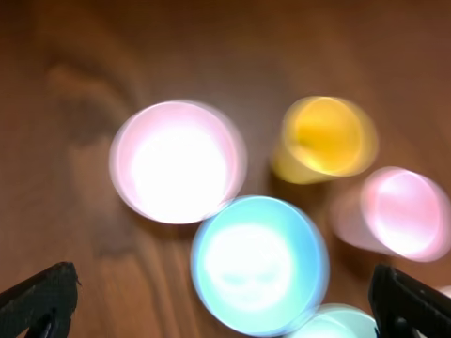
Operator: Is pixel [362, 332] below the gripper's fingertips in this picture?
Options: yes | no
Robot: yes
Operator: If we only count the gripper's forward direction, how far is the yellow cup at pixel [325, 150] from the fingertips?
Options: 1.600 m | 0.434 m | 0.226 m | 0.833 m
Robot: 0.226 m
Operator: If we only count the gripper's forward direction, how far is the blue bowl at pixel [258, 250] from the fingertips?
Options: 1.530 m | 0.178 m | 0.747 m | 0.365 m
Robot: 0.178 m
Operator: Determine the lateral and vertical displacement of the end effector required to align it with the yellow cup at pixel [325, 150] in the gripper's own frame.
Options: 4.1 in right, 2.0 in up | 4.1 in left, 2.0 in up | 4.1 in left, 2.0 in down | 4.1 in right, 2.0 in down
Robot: 4.1 in right, 2.0 in down
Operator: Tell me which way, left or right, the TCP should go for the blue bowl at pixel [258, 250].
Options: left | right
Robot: right
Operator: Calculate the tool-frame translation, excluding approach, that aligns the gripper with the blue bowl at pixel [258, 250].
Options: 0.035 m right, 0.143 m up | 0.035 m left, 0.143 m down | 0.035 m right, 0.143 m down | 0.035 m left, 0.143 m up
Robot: 0.035 m right, 0.143 m down
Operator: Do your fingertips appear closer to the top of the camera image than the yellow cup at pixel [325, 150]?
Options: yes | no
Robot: no
